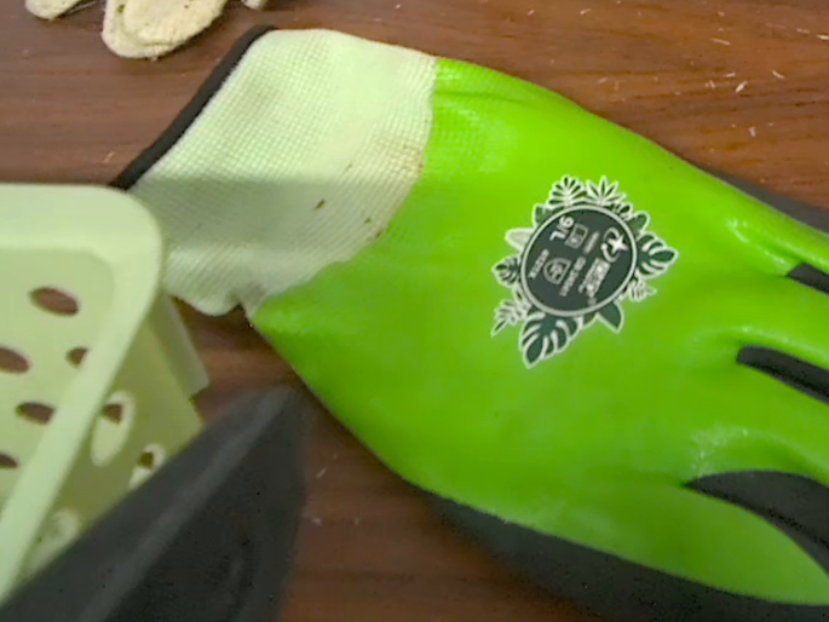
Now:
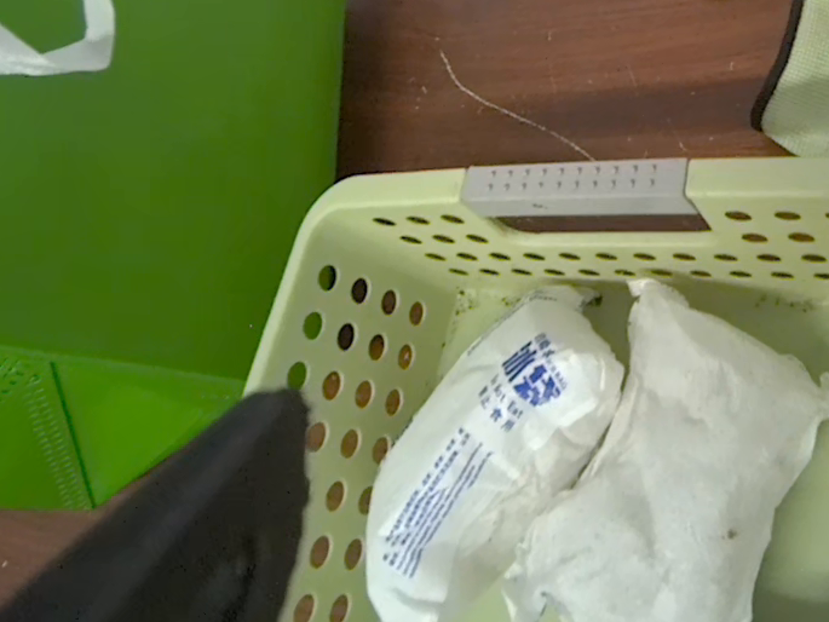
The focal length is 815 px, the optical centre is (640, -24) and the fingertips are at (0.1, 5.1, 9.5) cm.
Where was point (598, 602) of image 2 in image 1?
out of view
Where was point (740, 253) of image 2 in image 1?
out of view
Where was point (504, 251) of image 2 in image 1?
out of view
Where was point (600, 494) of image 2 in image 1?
out of view
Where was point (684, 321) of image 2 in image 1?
out of view
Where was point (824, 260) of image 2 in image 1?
[53, 417]
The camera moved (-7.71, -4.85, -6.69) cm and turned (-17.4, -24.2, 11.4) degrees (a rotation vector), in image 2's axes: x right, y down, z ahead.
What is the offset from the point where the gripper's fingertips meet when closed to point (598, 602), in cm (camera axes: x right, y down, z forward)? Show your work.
Match in image 1: out of view, so can't triangulate
Depth by eye ≈ 23.0 cm
Right of the camera ≈ -1.2 cm
Down from the camera ≈ 16.5 cm
Offset = (right, down, depth) - fingertips = (-1.2, 16.5, 23.0) - (0.1, 5.1, 9.5) = (-1.3, 11.4, 13.5) cm
Between the fingers? no
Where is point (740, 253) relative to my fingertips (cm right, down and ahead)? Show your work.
Match in image 1: out of view, so can't triangulate
Depth by eye ≈ 26.4 cm
Right of the camera ≈ 3.2 cm
Down from the camera ≈ 8.4 cm
Offset = (right, down, depth) - fingertips = (3.2, 8.4, 26.4) - (0.1, 5.1, 9.5) = (3.1, 3.3, 16.9) cm
Between the fingers? no
